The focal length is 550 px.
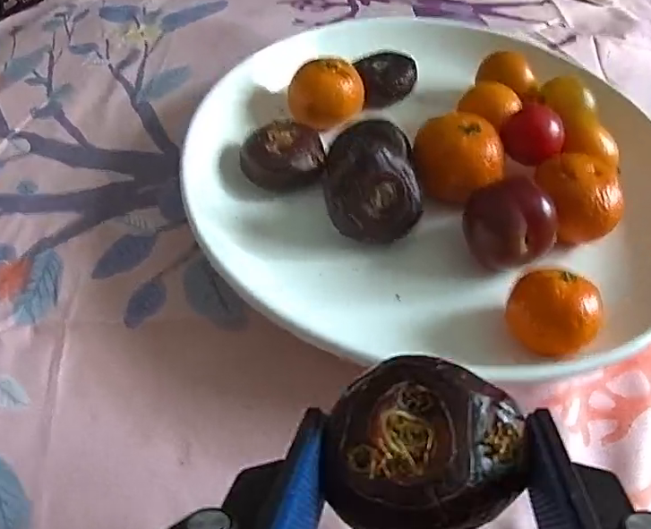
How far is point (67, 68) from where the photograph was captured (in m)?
0.366

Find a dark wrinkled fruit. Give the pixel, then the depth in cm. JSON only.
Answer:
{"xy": [425, 450], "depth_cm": 10.2}

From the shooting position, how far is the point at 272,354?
0.214m

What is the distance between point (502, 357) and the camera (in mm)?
201

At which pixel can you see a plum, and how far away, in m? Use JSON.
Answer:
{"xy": [509, 223], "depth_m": 0.210}

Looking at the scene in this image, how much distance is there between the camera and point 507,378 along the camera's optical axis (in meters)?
0.168

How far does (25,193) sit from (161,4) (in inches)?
8.92

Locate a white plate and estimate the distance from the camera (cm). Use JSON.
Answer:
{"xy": [282, 268], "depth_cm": 23.0}

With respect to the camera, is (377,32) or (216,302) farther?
(377,32)

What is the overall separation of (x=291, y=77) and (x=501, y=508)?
0.867 ft

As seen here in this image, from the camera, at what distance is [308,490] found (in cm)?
9.7

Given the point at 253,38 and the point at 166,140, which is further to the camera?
the point at 253,38

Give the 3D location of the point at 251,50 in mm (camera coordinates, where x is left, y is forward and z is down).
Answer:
(55, 358, -146)

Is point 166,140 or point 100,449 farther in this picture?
point 166,140

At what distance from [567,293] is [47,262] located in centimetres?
23.3

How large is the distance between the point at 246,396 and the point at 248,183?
10.6 centimetres

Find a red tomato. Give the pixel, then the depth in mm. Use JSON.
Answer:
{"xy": [534, 132], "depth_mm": 240}

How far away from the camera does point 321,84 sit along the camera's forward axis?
27.1cm

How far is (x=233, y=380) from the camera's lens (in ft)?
0.679

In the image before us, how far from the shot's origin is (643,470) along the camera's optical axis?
0.177 meters

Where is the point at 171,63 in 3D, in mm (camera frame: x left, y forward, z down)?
(111, 355, -137)
